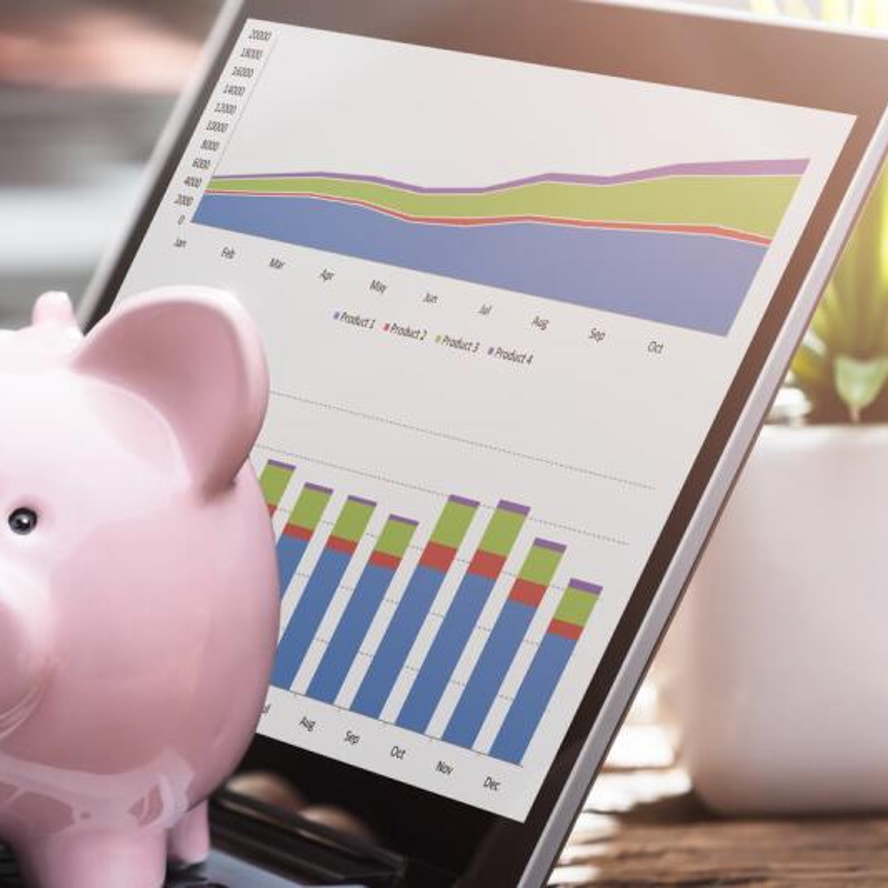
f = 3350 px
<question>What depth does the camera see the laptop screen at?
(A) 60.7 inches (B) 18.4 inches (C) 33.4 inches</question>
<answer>C</answer>
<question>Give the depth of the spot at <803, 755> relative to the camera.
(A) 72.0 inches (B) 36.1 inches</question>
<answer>B</answer>
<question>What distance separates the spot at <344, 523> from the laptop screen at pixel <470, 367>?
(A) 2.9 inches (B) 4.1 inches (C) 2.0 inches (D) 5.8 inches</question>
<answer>C</answer>
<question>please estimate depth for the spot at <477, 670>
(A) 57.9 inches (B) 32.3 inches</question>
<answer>B</answer>
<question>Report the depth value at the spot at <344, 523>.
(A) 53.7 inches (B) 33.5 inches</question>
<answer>B</answer>
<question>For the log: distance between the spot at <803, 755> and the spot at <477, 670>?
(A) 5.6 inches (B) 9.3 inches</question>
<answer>A</answer>
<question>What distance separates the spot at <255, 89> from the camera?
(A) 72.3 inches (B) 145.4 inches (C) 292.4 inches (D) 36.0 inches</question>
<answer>D</answer>
